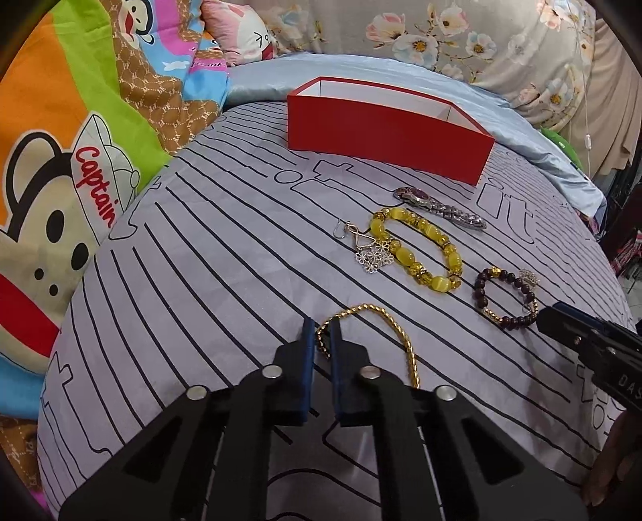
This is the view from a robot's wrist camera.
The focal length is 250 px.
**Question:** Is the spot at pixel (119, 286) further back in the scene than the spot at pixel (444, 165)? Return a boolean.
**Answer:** false

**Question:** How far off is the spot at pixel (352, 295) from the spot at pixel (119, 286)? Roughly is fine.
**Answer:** 16 cm

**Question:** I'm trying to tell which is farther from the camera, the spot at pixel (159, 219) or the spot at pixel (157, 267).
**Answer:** the spot at pixel (159, 219)

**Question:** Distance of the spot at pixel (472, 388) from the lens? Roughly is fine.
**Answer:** 11 cm

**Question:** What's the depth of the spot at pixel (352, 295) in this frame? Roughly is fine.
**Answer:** 14 cm

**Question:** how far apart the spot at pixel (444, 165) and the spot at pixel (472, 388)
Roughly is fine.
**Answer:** 23 cm

